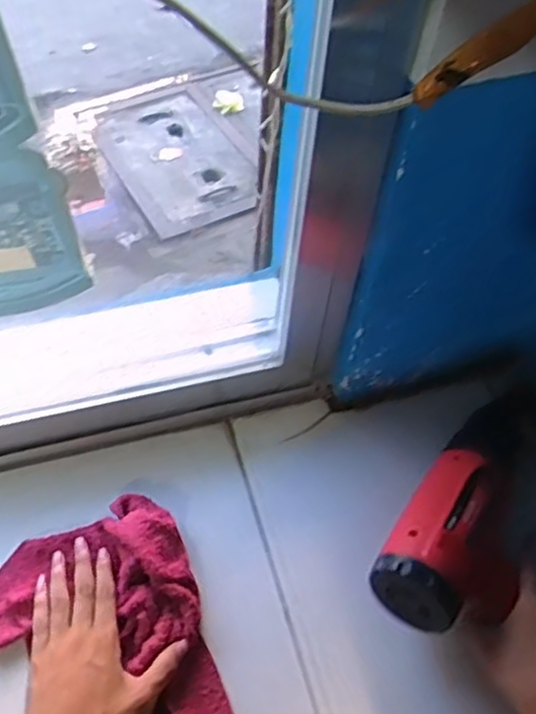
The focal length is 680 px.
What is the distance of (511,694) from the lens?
550 millimetres

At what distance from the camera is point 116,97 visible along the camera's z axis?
8.727 feet

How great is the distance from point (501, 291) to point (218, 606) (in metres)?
0.40

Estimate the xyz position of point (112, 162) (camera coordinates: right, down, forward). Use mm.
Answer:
(-539, -679, 2272)

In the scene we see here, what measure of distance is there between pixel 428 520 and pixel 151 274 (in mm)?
1547

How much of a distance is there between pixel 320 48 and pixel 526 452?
0.47m

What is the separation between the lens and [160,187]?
2.20 meters

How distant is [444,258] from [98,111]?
7.118 feet

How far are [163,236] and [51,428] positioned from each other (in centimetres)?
150.9

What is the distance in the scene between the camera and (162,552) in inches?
24.23

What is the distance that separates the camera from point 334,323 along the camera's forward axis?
0.65m

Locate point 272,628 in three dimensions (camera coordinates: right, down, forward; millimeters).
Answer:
(2, 234, 614)

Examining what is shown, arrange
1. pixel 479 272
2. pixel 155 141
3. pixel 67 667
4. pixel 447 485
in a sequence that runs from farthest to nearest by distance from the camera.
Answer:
pixel 155 141
pixel 479 272
pixel 447 485
pixel 67 667

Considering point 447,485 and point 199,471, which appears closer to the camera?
point 447,485

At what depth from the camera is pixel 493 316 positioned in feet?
2.30

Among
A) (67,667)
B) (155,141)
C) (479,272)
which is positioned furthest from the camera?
(155,141)

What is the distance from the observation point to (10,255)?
1.546 feet

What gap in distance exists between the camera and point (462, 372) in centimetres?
75.3

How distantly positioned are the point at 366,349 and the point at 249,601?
9.96 inches

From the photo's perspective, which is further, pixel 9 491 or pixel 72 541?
pixel 9 491

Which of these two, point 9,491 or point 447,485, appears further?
point 9,491

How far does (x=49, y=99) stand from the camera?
2524 millimetres

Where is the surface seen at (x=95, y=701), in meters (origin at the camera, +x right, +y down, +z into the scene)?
(-0.133, 0.261, 0.530)
